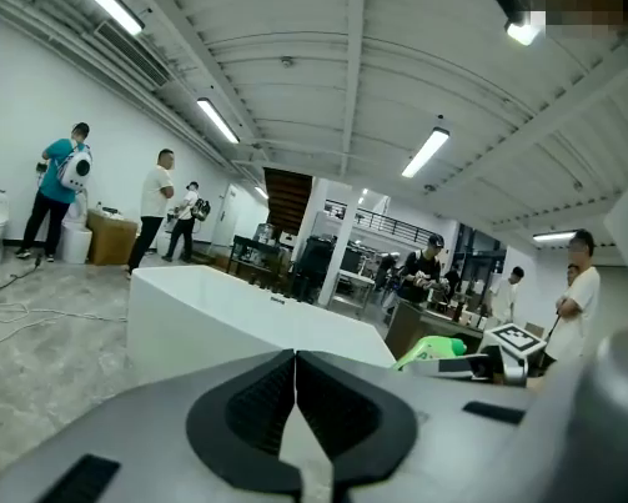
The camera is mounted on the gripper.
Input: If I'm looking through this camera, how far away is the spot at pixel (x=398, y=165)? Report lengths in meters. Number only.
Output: 3.21
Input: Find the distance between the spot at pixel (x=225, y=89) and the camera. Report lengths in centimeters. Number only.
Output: 196
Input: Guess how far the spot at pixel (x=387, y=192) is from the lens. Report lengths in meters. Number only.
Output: 3.92
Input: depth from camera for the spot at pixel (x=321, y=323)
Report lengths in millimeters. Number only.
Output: 1281
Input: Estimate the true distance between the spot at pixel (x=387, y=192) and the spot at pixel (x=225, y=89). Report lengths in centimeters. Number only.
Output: 352
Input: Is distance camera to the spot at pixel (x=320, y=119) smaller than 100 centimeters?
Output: no
